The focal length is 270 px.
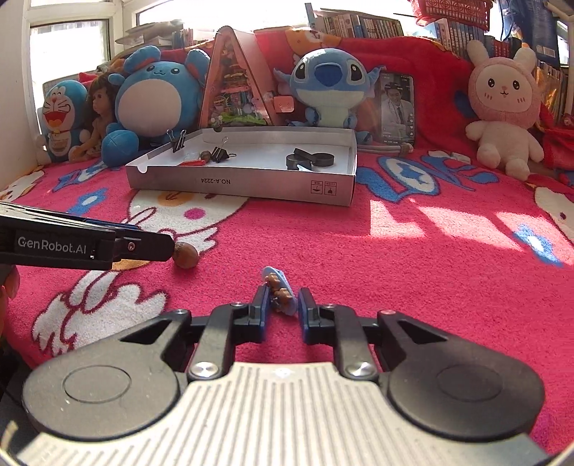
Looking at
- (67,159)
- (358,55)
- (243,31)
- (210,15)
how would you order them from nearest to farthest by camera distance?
(243,31) → (358,55) → (67,159) → (210,15)

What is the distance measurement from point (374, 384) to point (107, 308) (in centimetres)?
18.4

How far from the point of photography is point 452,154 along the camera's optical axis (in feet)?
1.398

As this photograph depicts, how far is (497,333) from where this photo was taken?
12.4 centimetres

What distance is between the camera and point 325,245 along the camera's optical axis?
22.1cm

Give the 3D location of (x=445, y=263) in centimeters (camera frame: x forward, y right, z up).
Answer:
(18.8, 13.0, -2.8)

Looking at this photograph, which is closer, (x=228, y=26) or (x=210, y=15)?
(x=228, y=26)

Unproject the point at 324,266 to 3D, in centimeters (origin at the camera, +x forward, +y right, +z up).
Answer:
(19.9, 3.0, -2.9)

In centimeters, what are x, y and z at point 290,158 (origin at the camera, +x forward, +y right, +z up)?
(34.9, 0.9, 9.3)

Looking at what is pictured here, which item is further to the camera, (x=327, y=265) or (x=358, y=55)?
(x=358, y=55)

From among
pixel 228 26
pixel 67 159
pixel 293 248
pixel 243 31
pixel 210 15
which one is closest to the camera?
pixel 293 248

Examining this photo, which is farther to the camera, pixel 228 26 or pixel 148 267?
pixel 228 26

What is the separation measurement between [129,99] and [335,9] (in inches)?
20.02

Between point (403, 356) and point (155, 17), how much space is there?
116.5 centimetres

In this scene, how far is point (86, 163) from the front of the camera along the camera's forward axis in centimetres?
47.2

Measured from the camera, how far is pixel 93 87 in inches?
18.05

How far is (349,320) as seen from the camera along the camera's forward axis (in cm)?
8.5

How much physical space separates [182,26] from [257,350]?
2.570 feet

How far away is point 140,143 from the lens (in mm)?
505

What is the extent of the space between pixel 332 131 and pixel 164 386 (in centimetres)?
46.0

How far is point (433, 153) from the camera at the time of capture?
1.425 feet

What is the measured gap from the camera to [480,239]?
0.209 meters

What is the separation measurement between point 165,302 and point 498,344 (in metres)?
0.228
